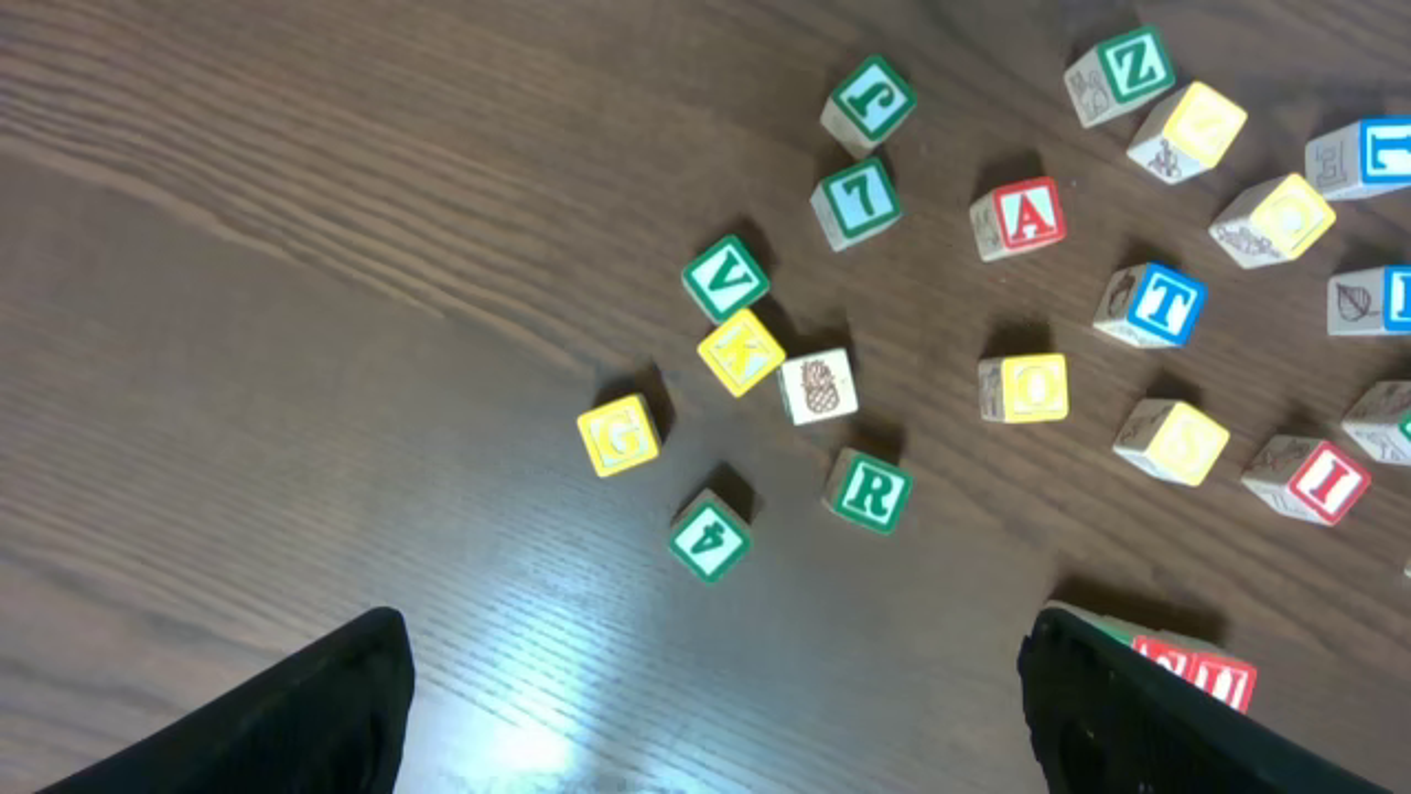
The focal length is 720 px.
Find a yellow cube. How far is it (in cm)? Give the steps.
Location: (741, 353)
Edge pixels: (720, 327), (762, 378)
Size in the image = √((762 − 720)² + (378 − 327)²) = 66 px
True size ≈ 3.0 cm
Distance from the camera = focal length × true size / size in the image = 720 × 3.0 / 66 = 32.7 cm
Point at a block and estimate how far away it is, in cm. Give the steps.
Location: (1282, 217)
Edge pixels: (1243, 194), (1301, 252)
Size in the image = √((1301 − 1243)² + (252 − 194)²) = 82 px
True size ≈ 3.7 cm
Distance from the camera = focal length × true size / size in the image = 720 × 3.7 / 82 = 32.5 cm
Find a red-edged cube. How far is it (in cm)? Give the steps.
Location: (1017, 217)
Edge pixels: (1009, 187), (1026, 251)
Size in the image = √((1026 − 1009)² + (251 − 187)²) = 66 px
True size ≈ 3.0 cm
Distance from the camera = focal length × true size / size in the image = 720 × 3.0 / 66 = 32.7 cm
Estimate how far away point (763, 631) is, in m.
0.36
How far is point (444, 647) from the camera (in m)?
0.36
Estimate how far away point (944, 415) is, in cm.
35.8
